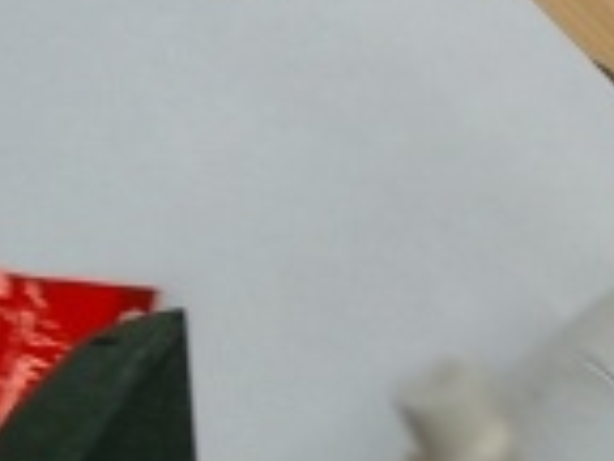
Prompt: Is the point at (198, 292) less than 50 centimeters from the camera?
Response: Yes.

Prompt: Please give distance of the point at (236, 36) from the point at (543, 100). Answer in centimeters. A rough figure will do. Use a full sentence.
Response: The point at (543, 100) lies at a distance from the point at (236, 36) of about 14 centimeters.

Prompt: what is distance between the point at (198, 292) and the point at (253, 121)
Answer in centimeters. A rough figure will do. Use a full sentence.
Response: Measured in 3D, the distance from the point at (198, 292) to the point at (253, 121) is 8 centimeters.

Prompt: So how far away from us is the point at (543, 100) in this picture? Answer in centimeters. A rough figure will do. Use a full sentence.
Response: In this image, the depth of the point at (543, 100) is roughly 44 centimeters.

Prompt: Length of the straight line joining the point at (338, 6) and the point at (573, 104)? Answer in centimeters. A rough figure will do. Use a full sentence.
Response: The straight-line distance between the point at (338, 6) and the point at (573, 104) is 12 centimeters.

Prompt: I'd like the distance from the camera to the point at (236, 36). Answer in centimeters. A rough figure will do. Use a full sentence.
Response: The camera is separated from the point at (236, 36) by 42 centimeters.

